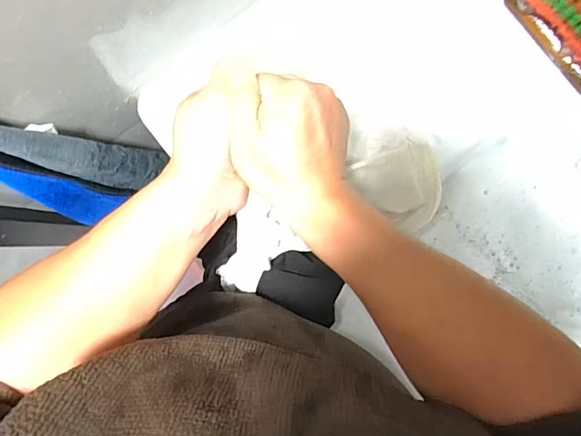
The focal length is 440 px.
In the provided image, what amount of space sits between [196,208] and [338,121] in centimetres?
11.0

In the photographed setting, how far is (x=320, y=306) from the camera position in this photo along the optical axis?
42.5 centimetres

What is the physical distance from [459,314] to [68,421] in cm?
21.0

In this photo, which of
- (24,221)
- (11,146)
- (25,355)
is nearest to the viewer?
(25,355)

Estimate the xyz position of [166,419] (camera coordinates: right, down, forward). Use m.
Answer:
(-0.057, 0.093, 0.200)

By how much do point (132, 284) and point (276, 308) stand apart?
0.15 meters

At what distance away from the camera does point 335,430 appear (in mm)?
195

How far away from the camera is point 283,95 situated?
0.27m

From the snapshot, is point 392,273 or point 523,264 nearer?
point 392,273

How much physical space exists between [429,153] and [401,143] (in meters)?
0.04

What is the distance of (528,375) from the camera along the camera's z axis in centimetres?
23.1

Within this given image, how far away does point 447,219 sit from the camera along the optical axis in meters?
0.53

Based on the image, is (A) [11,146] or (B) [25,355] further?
(A) [11,146]

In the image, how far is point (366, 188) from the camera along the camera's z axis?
45.3 centimetres

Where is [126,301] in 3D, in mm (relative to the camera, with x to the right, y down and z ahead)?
(-104, 53, 272)

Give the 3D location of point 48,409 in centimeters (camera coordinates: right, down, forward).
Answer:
(-11.0, 8.7, 19.6)

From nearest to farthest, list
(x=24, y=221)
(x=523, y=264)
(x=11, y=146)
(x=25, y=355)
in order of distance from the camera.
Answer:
(x=25, y=355), (x=11, y=146), (x=24, y=221), (x=523, y=264)

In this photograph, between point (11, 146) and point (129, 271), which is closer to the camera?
point (129, 271)

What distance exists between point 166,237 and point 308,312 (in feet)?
0.63

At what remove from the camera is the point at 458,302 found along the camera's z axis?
0.840ft

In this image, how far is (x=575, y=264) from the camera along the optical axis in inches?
20.21

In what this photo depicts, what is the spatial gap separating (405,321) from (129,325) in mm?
175

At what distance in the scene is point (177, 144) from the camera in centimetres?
29.0
